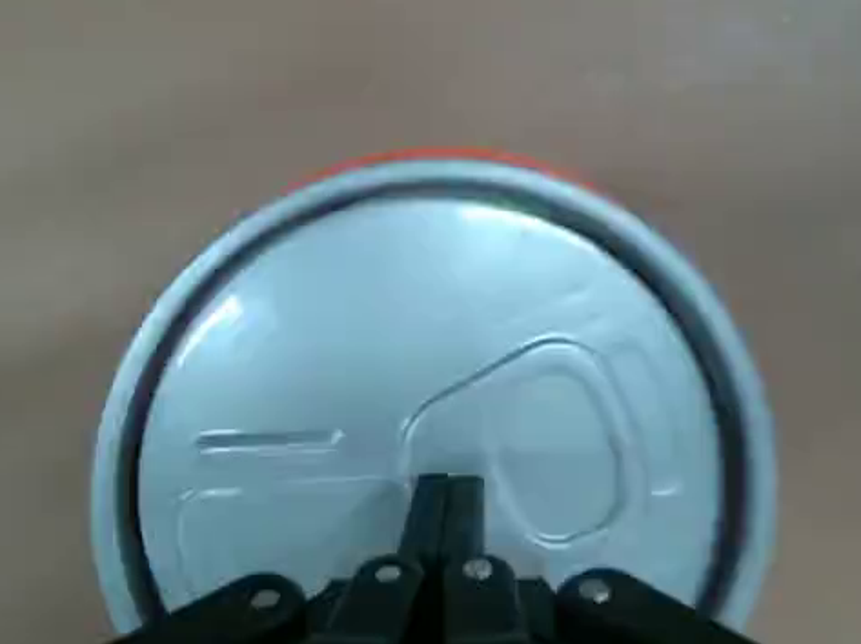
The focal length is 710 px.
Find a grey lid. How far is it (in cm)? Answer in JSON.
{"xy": [415, 317], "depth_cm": 16.4}
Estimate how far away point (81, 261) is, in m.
0.365
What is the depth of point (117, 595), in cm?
15.8
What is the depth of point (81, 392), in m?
0.366
